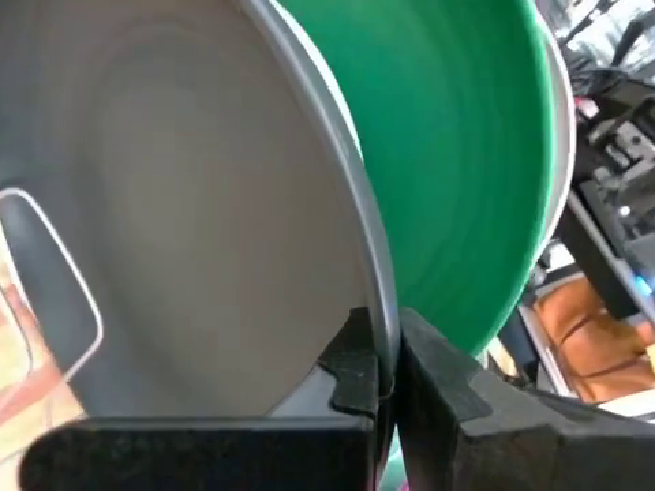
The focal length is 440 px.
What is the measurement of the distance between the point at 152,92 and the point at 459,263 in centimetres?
11.4

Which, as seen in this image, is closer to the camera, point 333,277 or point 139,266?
point 333,277

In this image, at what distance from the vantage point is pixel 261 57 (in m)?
0.100

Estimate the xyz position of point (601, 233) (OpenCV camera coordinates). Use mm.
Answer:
(488, -21, 778)

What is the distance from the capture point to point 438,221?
0.163 m

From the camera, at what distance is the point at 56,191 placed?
178mm

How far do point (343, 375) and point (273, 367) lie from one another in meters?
0.074

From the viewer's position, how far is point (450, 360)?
7.4 centimetres

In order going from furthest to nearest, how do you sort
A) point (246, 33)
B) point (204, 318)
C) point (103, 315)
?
point (103, 315) → point (204, 318) → point (246, 33)

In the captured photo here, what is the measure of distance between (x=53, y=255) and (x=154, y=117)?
9.2 centimetres

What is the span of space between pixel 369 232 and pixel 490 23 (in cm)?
9.7

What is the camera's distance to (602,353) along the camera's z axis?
1416 millimetres

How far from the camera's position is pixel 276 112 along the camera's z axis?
4.14 inches

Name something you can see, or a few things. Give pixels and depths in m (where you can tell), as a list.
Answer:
- dark green plate (464, 162)
- charcoal plate (164, 205): 0.150 m

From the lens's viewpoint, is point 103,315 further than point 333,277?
Yes

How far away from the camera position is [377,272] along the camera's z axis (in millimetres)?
80

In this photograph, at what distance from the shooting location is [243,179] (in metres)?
0.122

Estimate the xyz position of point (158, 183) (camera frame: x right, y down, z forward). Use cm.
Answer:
(-5.6, -2.1, 14.8)
